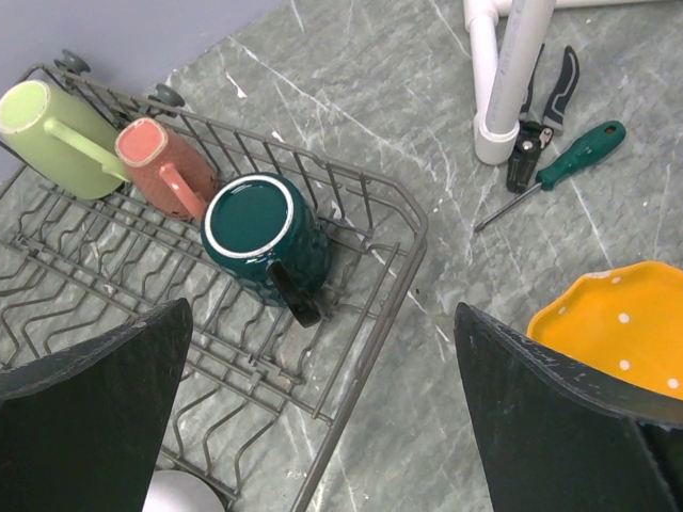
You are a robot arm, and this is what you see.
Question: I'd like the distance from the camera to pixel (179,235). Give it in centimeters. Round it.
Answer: Around 46 cm.

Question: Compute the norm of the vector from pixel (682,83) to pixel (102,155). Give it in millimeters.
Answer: Approximately 551 mm.

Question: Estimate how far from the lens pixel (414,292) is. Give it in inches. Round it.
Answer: Looks like 16 in.

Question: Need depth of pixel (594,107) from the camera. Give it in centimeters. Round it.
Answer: Maybe 44 cm.

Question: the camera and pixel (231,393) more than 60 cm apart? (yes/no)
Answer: no

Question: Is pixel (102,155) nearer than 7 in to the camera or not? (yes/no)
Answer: no

